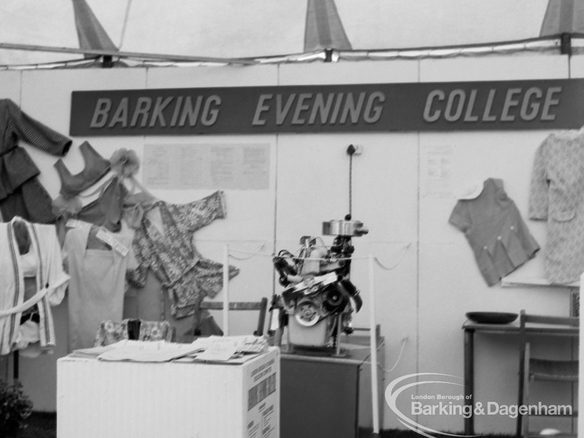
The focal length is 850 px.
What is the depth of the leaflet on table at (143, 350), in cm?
275.8
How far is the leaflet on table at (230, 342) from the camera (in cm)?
287.9
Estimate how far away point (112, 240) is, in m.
5.50
